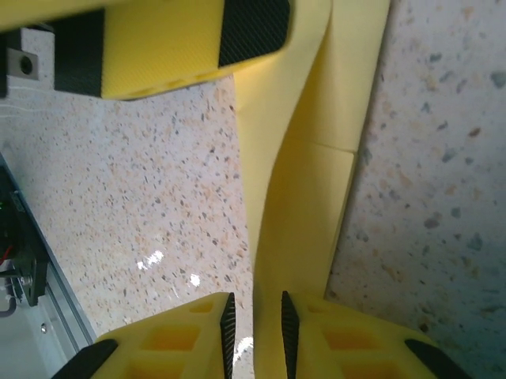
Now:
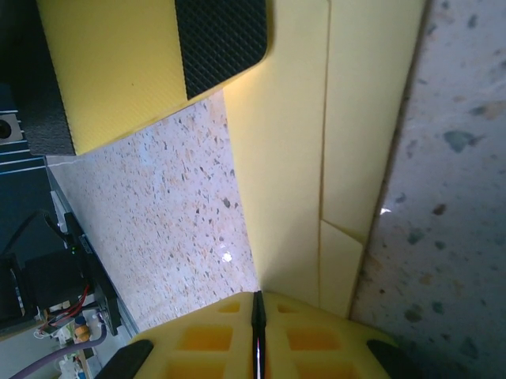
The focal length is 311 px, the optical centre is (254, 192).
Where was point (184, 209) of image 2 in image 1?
[194, 150]
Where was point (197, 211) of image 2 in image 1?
[211, 150]
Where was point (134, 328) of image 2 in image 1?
[66, 297]
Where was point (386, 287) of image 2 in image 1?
[411, 202]
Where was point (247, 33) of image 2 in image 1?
moved
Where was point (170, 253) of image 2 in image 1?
[157, 198]
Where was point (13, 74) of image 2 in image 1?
moved
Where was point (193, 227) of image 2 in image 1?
[200, 168]
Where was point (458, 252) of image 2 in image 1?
[483, 165]
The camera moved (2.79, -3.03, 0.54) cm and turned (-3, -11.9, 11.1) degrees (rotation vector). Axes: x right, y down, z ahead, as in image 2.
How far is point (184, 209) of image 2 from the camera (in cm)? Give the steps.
Same point in image 1: (194, 150)
Lens distortion: small
With the camera's turn undone = (194, 150) rotated by (3, 11.9, -11.1) degrees = (250, 140)
Parallax in y = 140 − 209 = -69 px
Pixels from centre = 140 − 192 = -52 px
Depth = (focal length × move down − pixels from centre × move ahead) ÷ parallax = (311 × (-3.03) − (-52) × 0.54) ÷ (-69) = (-942.33 − (-28.08)) ÷ (-69) = -914.25 ÷ (-69) = 13.2 cm
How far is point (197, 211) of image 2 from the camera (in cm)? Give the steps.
Same point in image 1: (211, 150)
Lens distortion: small
With the camera's turn undone = (211, 150) rotated by (3, 11.9, -11.1) degrees = (267, 137)
Parallax in y = 137 − 211 = -74 px
Pixels from centre = 137 − 192 = -55 px
Depth = (focal length × move down − pixels from centre × move ahead) ÷ parallax = (311 × (-3.03) − (-55) × 0.54) ÷ (-74) = (-942.33 − (-29.7)) ÷ (-74) = -912.63 ÷ (-74) = 12.3 cm
